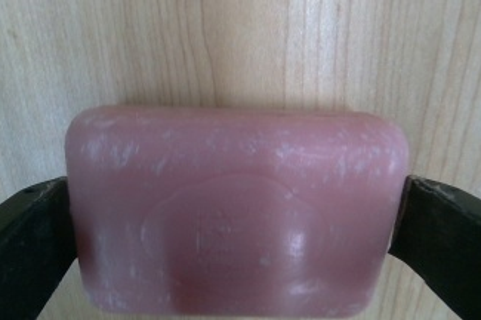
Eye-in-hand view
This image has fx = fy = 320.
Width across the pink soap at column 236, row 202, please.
Around 2 in across.
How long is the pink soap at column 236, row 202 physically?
Best guess, 3 in.
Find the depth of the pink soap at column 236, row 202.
That's 3 in.
